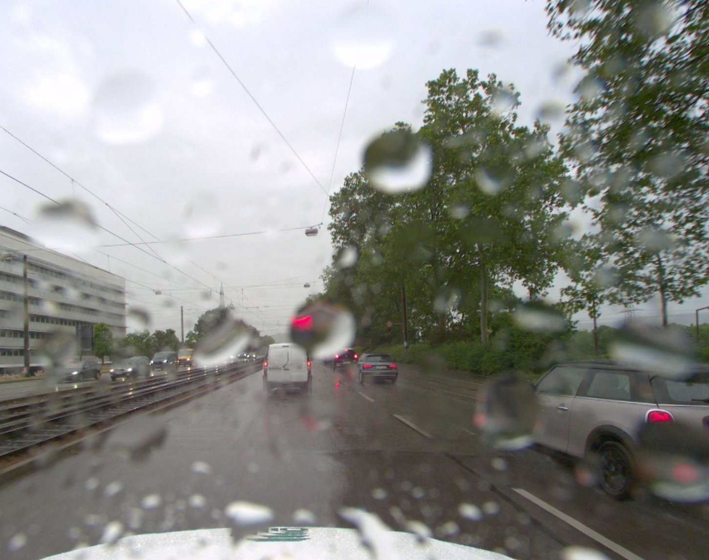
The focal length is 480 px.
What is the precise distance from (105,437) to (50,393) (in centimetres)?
1380

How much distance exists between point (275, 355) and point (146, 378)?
18582 mm

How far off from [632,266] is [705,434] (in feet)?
45.7

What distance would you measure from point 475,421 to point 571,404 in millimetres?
4659

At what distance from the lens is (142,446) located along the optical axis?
6856 mm

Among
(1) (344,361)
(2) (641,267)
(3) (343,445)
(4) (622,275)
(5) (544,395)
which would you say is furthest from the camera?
(1) (344,361)

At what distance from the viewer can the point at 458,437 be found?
28.1ft

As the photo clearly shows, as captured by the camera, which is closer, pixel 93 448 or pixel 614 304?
pixel 93 448

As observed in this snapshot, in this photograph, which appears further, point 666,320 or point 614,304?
point 614,304

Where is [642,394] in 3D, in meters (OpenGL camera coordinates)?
(2.97, -1.25, -5.63)

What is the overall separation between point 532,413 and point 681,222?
9708mm

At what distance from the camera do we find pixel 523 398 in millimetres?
7266

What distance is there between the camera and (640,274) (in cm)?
1602

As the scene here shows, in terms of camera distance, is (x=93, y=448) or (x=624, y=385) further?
(x=93, y=448)

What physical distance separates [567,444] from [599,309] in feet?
42.0

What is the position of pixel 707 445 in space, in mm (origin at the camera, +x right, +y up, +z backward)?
(2930, -1437, -4560)

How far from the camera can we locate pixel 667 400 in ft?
15.8

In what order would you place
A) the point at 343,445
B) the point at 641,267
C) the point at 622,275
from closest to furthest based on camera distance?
1. the point at 343,445
2. the point at 622,275
3. the point at 641,267

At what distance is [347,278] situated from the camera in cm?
6026

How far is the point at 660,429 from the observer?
15.9 feet

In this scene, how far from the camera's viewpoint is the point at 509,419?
7.51 metres

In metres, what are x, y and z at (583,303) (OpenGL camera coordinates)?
(7.03, -0.90, -16.93)

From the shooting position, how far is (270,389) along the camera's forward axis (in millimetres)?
15857
